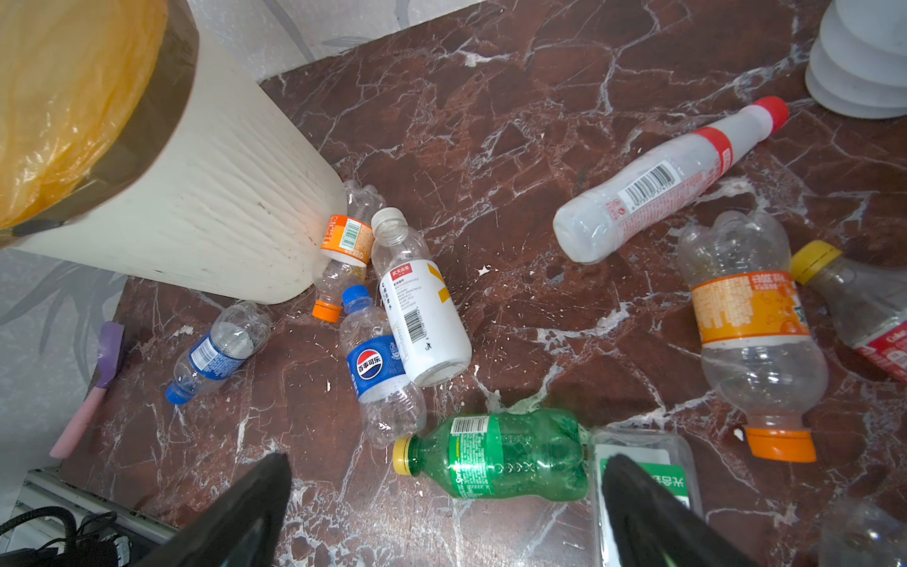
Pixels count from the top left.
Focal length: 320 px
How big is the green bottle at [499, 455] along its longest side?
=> 159 millimetres
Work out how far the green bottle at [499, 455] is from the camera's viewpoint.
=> 244 millimetres
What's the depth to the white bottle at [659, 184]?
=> 258 millimetres
